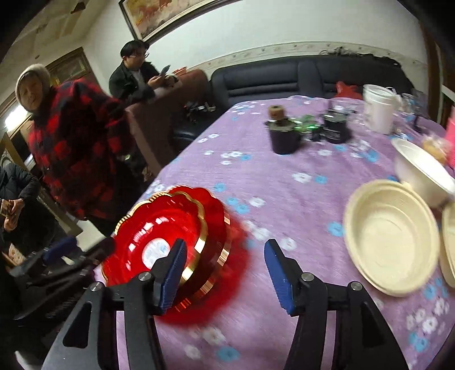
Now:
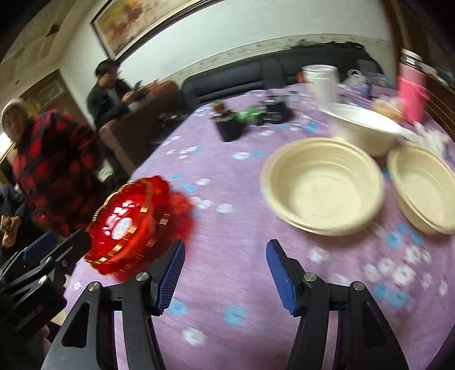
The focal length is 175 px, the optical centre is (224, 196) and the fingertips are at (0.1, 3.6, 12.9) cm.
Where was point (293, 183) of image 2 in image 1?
[361, 225]
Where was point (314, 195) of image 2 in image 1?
[377, 240]
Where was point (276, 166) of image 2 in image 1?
[356, 209]
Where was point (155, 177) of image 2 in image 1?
[197, 189]
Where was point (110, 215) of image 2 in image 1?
[138, 230]
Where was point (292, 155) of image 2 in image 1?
[368, 195]
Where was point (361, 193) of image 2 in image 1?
[416, 246]
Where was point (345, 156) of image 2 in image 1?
[410, 205]
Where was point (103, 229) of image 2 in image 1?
[129, 246]
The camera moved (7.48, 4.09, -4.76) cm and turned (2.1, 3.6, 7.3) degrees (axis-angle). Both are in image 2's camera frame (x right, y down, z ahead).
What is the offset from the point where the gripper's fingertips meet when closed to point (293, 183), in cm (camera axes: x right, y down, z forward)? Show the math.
In image 1: (361, 225)
Lens distortion: too large to triangulate
Depth ≈ 23.3 cm
Right of the camera ≈ 9.6 cm
Down from the camera ≈ -1.8 cm
From the fingertips = (right, down, depth) − fingertips = (9.6, -1.8, 23.3) − (0.1, 3.6, 12.9) = (9.5, -5.4, 10.4) cm
If I closed now, would that point be between the fingertips? no
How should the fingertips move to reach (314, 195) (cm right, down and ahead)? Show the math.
In image 1: (377, 240)
Lens distortion: too large to triangulate
Depth ≈ 21.5 cm
Right of the camera ≈ 12.1 cm
Down from the camera ≈ -0.1 cm
From the fingertips = (right, down, depth) − fingertips = (12.1, -0.1, 21.5) − (0.1, 3.6, 12.9) = (12.0, -3.7, 8.6) cm
If I closed now, would that point be between the fingertips? no
